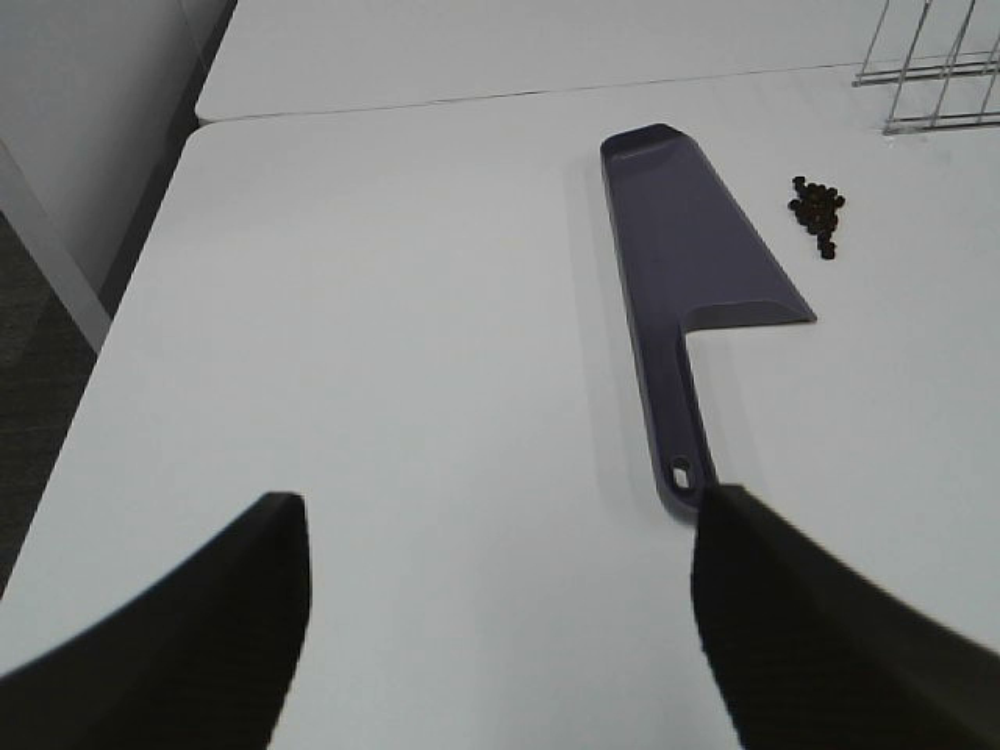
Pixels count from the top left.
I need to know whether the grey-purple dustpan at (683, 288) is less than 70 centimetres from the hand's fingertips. yes
